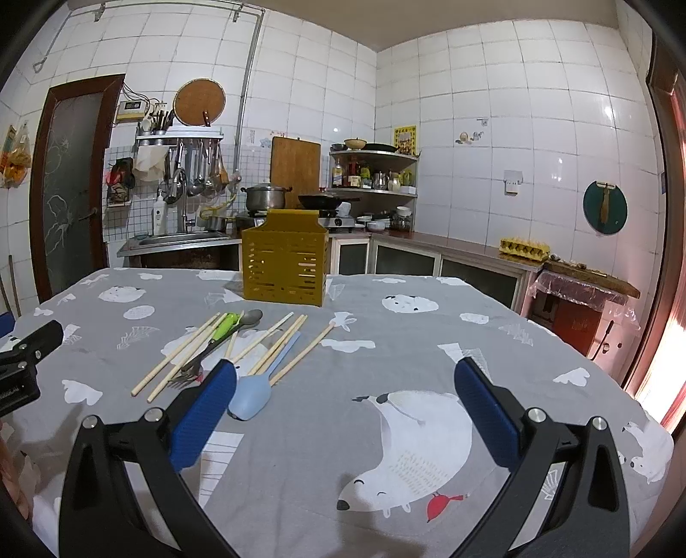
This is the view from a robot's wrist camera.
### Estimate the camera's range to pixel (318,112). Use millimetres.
1885 mm

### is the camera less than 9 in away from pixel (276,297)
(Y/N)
N

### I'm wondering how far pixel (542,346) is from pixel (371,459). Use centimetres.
33.6 cm

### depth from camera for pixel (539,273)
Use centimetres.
106.8 cm

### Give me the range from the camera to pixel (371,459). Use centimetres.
17.1 cm

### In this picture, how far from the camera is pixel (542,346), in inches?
12.8 in

